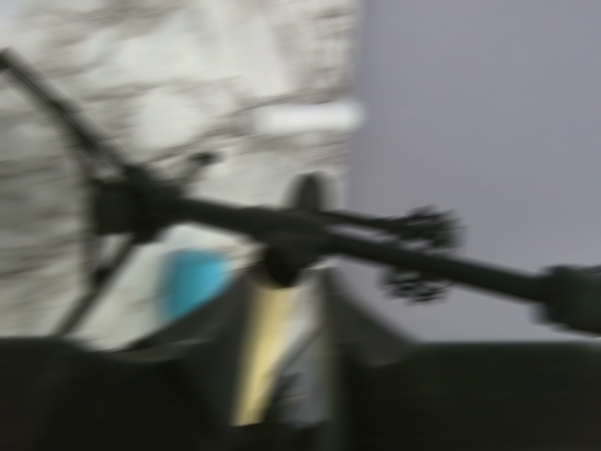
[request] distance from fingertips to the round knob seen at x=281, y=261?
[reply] 16mm
